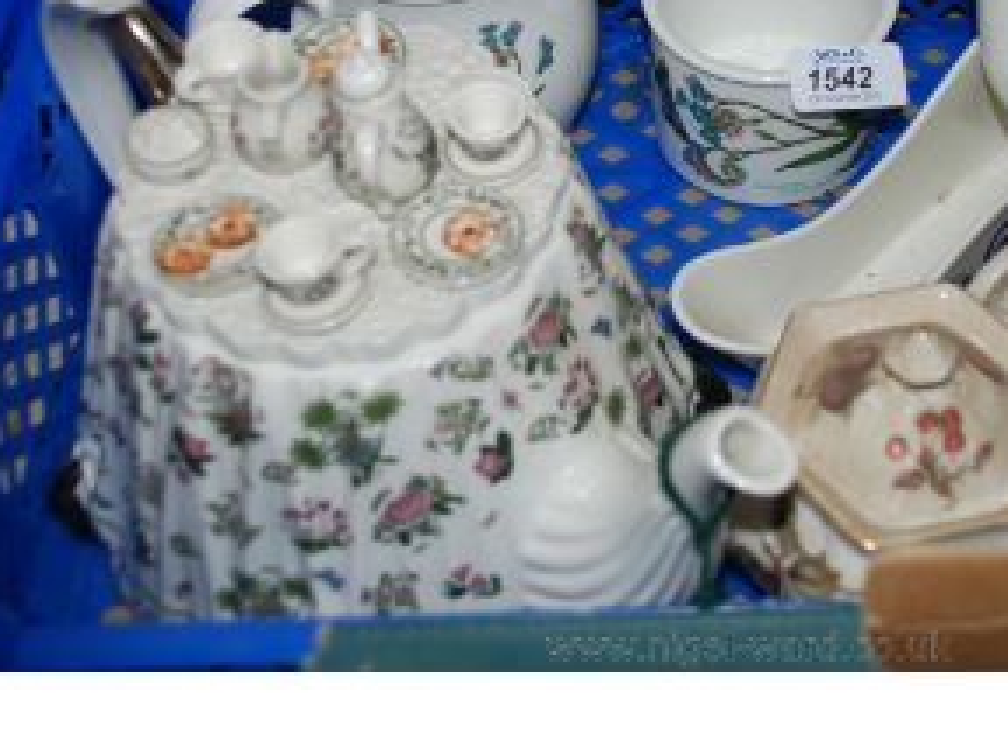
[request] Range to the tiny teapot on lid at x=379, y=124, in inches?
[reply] Around 30.5 inches.
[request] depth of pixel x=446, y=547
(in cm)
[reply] Around 79.8 centimeters.
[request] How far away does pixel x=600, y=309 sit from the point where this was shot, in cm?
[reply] Around 81.5 centimeters.
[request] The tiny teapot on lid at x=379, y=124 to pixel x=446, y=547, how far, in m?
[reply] Around 0.122 meters.
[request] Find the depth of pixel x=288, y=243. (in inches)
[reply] Around 29.7 inches.
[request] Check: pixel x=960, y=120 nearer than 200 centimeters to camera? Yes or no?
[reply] Yes.
